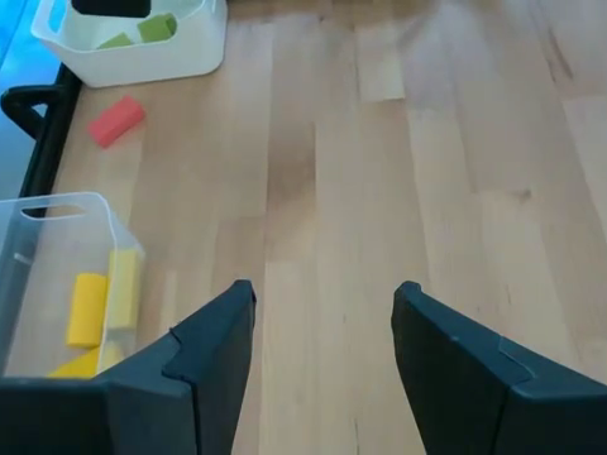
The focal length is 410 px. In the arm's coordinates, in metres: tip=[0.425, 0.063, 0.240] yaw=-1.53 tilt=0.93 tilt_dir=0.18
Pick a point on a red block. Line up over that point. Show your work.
Red block: pixel (120, 118)
Spot straight below the gripper: (356, 422)
Gap right in the image ~ -0.243 m
Gap up in the image ~ 0.326 m
Image right, in the arm's axes = (cos(yaw), sin(yaw)) = (cos(-1.53), sin(-1.53)) = (0.041, -0.999)
Image up, in the arm's axes = (-sin(yaw), cos(yaw)) = (0.999, 0.041)
Move = gap right * image right + gap up * image up = -0.243 * (0.041, -0.999) + 0.326 * (0.999, 0.041) = (0.316, 0.256) m
New position = tip + move = (0.425, 0.063) + (0.316, 0.256) = (0.741, 0.319) m
Distance to move = sqrt(0.316**2 + 0.256**2) = 0.407 m
Lined up already (within 0.02 m)? 0.407 >= 0.02, so no
